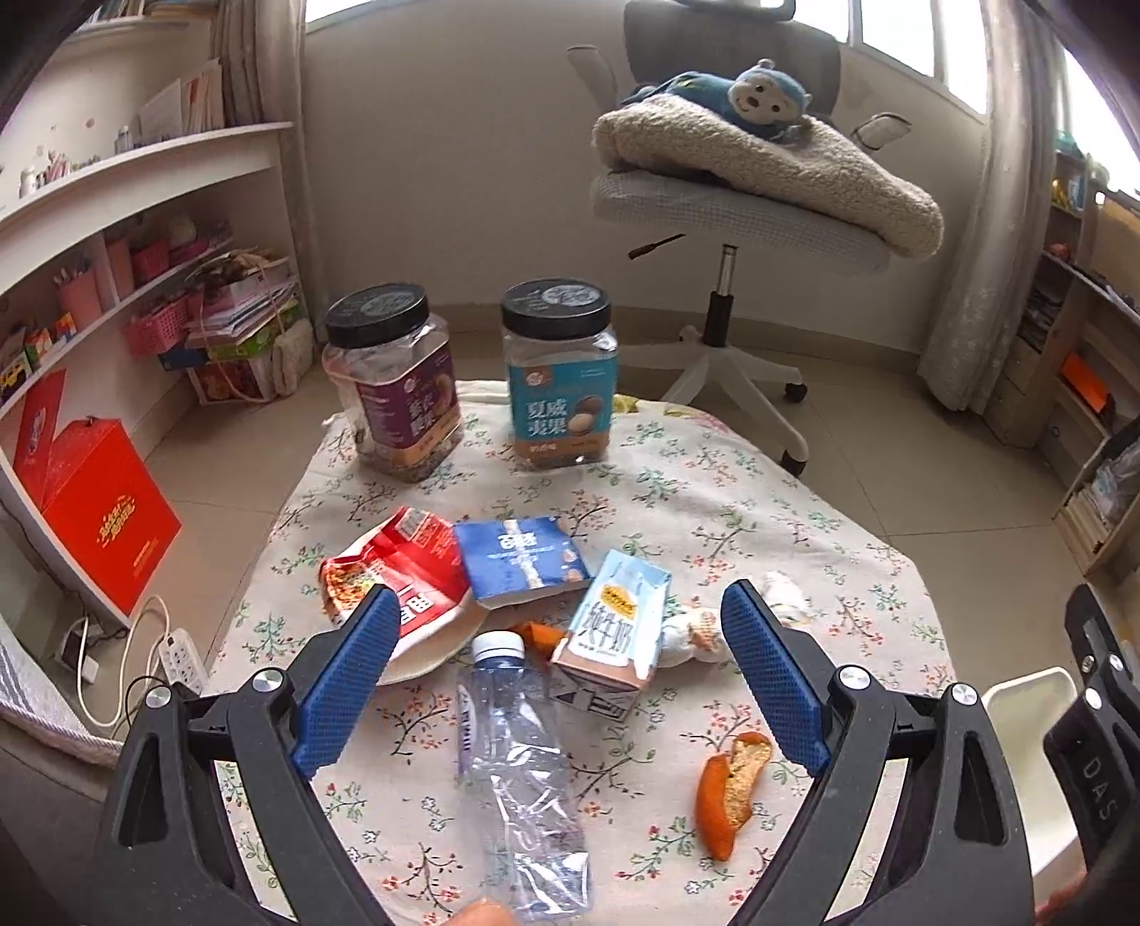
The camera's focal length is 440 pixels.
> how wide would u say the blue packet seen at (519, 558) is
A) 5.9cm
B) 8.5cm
A) 5.9cm
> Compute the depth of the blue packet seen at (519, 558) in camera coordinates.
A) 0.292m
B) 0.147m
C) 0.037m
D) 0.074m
A) 0.292m
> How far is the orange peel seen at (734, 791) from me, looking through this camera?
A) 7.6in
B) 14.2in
A) 7.6in
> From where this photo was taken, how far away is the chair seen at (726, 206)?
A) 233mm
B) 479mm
B) 479mm
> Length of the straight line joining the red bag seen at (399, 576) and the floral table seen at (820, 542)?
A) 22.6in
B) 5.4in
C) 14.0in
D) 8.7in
C) 14.0in
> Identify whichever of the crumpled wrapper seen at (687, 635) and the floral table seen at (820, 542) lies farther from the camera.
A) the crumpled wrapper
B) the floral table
B) the floral table
